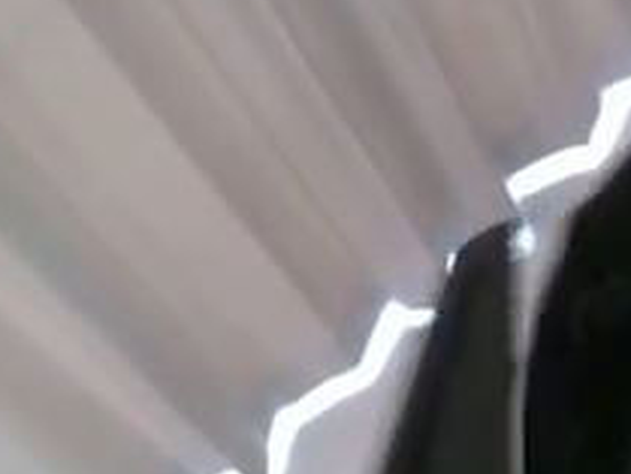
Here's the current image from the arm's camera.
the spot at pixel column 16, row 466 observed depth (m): 1.33
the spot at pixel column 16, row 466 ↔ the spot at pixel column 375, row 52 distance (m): 0.73
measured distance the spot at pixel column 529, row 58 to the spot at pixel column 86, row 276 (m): 0.76
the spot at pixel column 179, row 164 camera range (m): 1.30
